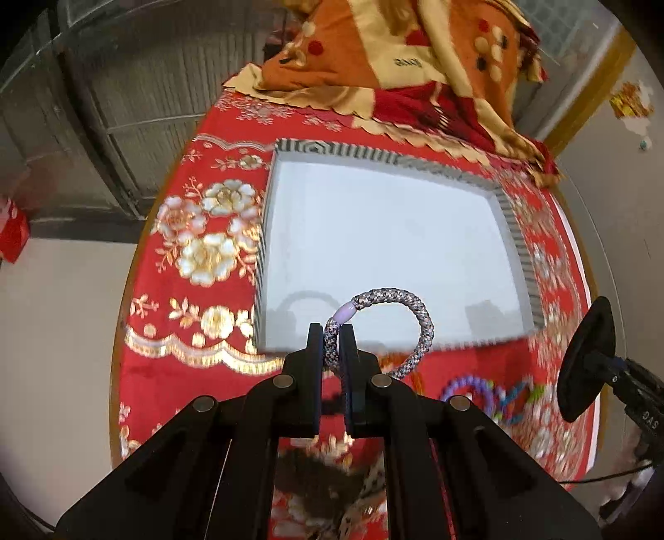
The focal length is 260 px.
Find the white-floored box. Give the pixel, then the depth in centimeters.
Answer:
[390,155], 28.9 centimeters

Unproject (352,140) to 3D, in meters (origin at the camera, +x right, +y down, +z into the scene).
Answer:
(0.036, -0.193, 0.341)

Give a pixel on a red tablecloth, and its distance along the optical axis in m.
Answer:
(174,374), 0.186 m

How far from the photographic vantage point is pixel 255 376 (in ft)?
0.66

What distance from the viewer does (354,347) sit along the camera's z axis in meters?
0.10

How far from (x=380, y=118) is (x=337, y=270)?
29.1 cm

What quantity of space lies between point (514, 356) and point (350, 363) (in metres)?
0.28

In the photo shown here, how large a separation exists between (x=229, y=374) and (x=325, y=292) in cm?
11.6

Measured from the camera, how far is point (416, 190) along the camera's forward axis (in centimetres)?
31.3

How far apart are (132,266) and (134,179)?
1.04 m

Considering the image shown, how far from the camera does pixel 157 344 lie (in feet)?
0.62

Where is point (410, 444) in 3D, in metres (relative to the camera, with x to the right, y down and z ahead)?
(0.021, 0.043, 0.051)

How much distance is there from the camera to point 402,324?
0.24 metres

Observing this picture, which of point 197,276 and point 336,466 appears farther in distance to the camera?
point 197,276

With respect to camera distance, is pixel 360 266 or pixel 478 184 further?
pixel 478 184

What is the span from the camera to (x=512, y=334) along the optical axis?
0.842ft

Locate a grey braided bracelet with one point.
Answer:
(425,328)

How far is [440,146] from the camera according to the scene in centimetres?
37.5

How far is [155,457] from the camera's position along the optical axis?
42 millimetres

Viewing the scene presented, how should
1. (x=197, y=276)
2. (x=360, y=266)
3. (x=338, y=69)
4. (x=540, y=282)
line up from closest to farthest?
(x=197, y=276), (x=360, y=266), (x=540, y=282), (x=338, y=69)
